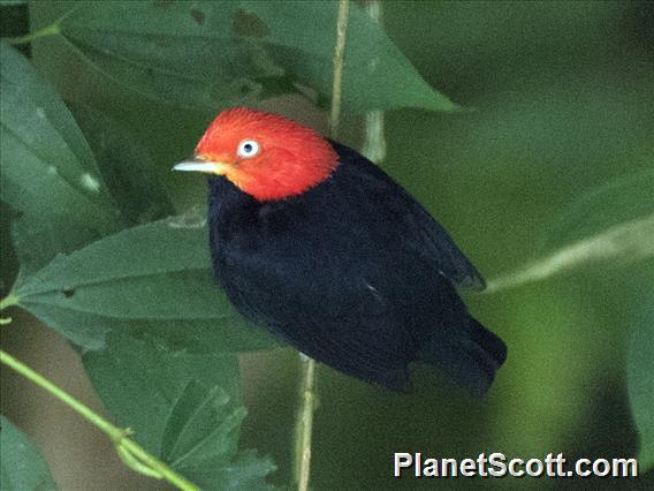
far object the point at (624, 164) vs the green leaf located at (142, 292) - The point at (624, 164)
the point at (153, 375) depth - 0.455m
the point at (607, 129) depth estimate - 0.557m
range to the point at (573, 334) - 0.550m
distance from the point at (573, 334) to the green leaf located at (142, 292) - 0.172m
